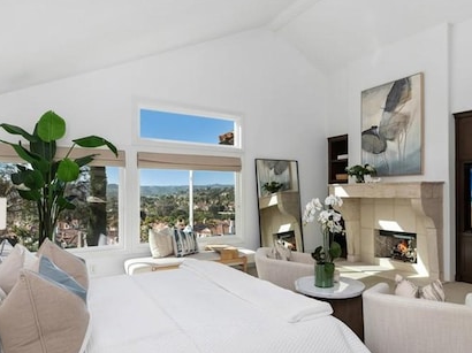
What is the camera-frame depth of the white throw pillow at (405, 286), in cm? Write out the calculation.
Edges: (394, 289), (418, 289)
Physical size across the line of sight ≈ 14.8 cm
Apparent size = 418 - 394 = 24 px
Focal length ≈ 370 px
Distance from the camera = focal length × physical size / apparent size = 370 × 14.8 / 24 = 228.2 cm
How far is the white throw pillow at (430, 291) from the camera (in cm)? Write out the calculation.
Edges: (419, 291), (444, 291)
Physical size across the line of sight ≈ 15.1 cm
Apparent size = 444 - 419 = 25 px
Distance from the camera = focal length × physical size / apparent size = 370 × 15.1 / 25 = 223.5 cm
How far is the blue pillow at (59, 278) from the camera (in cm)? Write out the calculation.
Edges: (38, 262), (86, 299)
Physical size across the line of sight ≈ 28.8 cm
Apparent size = √((86 - 38)² + (299 - 262)²) = 61 px
Distance from the camera = focal length × physical size / apparent size = 370 × 28.8 / 61 = 174.7 cm
